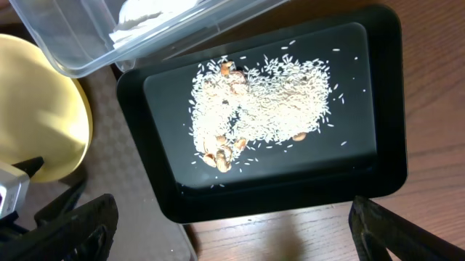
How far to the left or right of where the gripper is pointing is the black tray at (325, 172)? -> 4.5 in right.
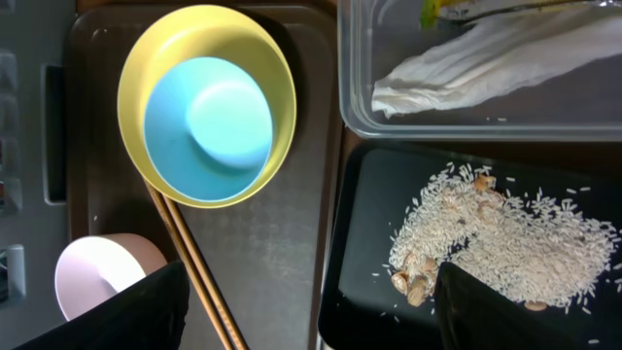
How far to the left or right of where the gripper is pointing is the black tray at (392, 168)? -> 2.9 in right.
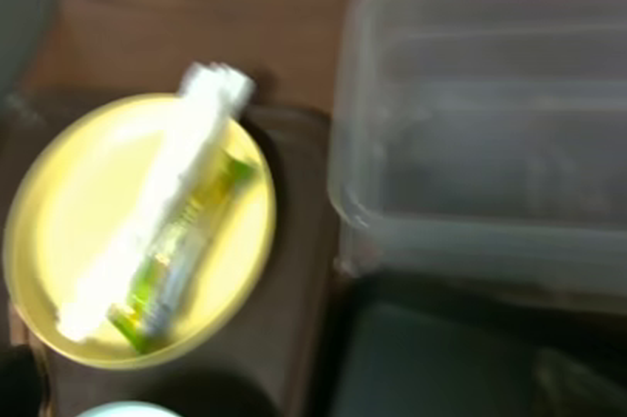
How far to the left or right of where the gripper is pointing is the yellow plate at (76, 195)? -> 5.9 in left.
